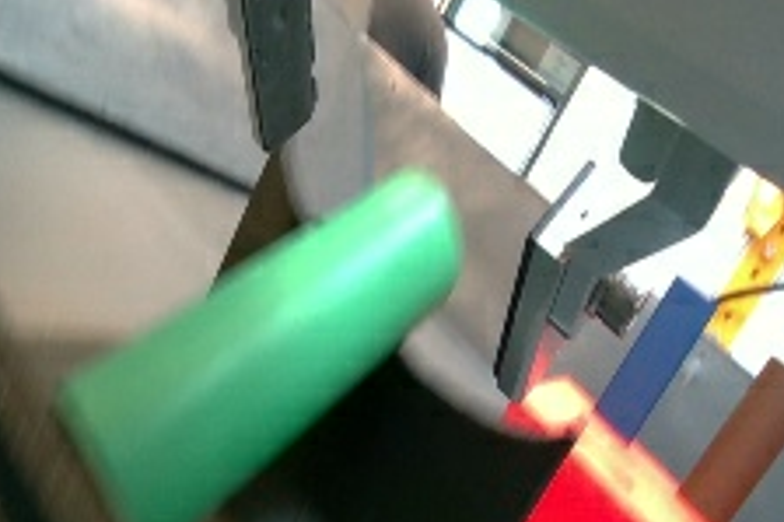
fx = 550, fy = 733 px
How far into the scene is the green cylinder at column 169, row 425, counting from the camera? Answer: About 10.0 centimetres from the camera.
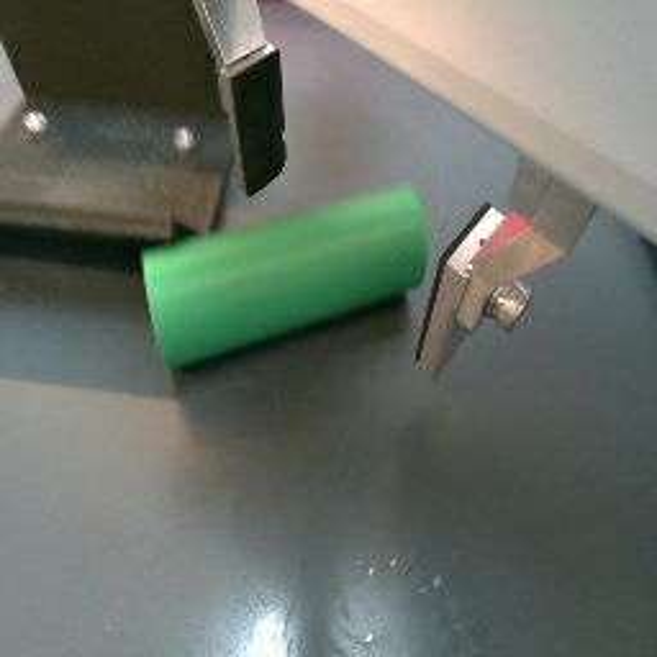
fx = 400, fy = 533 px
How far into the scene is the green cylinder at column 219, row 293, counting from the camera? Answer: About 13.2 centimetres from the camera.
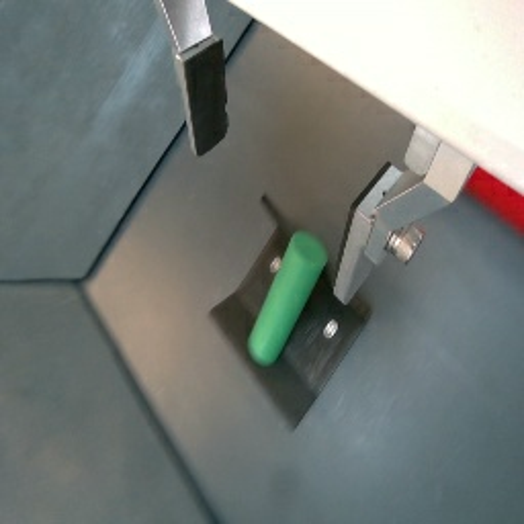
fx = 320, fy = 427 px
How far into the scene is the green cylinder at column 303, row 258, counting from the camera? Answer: About 25.3 centimetres from the camera.
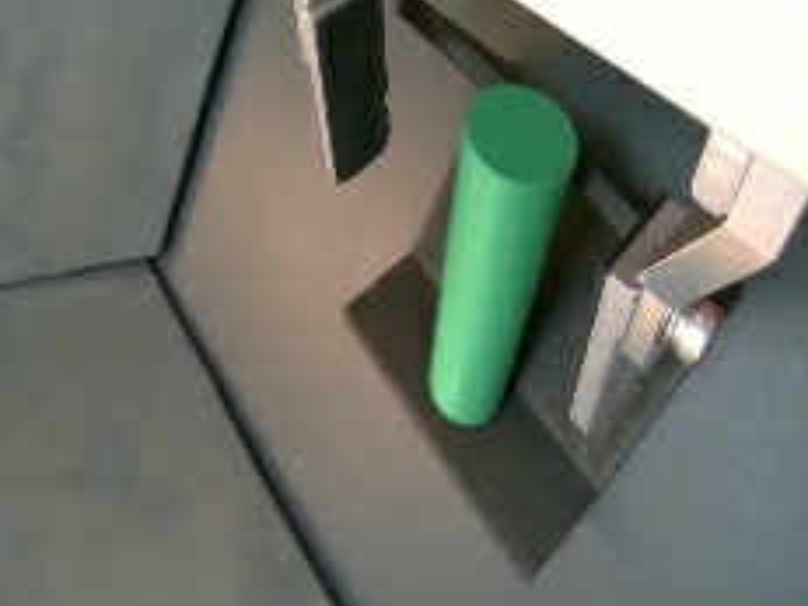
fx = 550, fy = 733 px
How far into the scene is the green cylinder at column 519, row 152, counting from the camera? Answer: About 14.8 centimetres from the camera.
